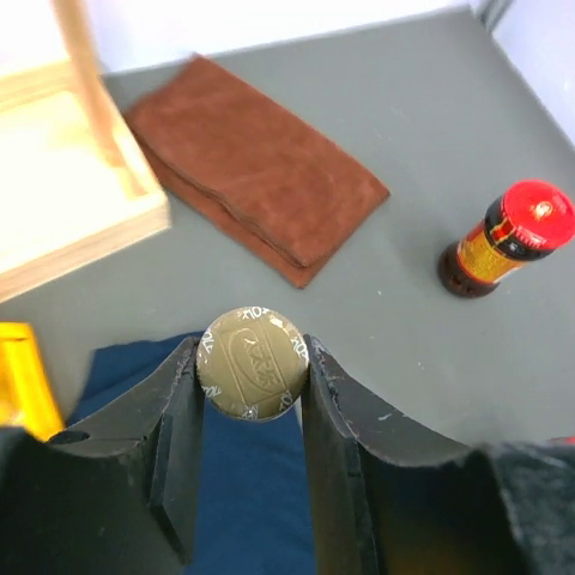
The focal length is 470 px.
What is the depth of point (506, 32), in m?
0.704
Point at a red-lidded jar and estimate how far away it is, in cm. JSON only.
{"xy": [530, 221], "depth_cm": 39.4}
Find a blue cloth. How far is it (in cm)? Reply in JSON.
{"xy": [253, 512], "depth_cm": 36.5}
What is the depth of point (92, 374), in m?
0.417
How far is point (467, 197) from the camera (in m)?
0.565
